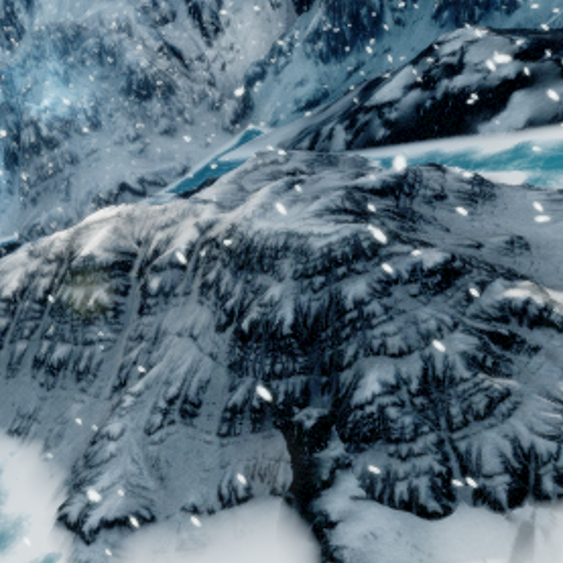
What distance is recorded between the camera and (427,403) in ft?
18.1

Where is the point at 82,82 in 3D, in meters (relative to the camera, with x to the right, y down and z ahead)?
(-6.09, -5.91, 19.68)

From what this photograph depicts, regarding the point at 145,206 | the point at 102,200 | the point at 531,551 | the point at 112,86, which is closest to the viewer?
the point at 531,551

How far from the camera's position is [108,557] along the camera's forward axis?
5495mm

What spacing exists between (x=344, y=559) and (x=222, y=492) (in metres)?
1.45

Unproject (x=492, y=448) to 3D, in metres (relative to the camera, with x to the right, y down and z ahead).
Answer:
(1.56, 1.29, 5.17)

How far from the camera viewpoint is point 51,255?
10.2 metres

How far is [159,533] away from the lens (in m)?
5.63

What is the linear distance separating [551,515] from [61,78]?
18.7 metres

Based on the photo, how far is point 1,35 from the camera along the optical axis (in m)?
27.6

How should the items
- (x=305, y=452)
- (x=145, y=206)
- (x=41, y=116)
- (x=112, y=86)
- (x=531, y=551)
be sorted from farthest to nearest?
(x=112, y=86)
(x=41, y=116)
(x=145, y=206)
(x=305, y=452)
(x=531, y=551)

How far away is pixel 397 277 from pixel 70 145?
47.8 feet

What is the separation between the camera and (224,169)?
56.0 feet

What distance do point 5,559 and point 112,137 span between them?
47.7ft

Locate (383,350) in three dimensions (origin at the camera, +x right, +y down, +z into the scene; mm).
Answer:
(845, 638, 5933)

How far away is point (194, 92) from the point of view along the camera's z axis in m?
19.9

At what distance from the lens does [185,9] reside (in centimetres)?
2117

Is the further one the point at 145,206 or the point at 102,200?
the point at 102,200

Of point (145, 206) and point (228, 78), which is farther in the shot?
point (228, 78)

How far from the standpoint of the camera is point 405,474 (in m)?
5.20

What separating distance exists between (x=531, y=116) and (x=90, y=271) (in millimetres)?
7488

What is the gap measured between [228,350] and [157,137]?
13.4 m

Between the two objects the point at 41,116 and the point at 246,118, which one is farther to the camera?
the point at 246,118
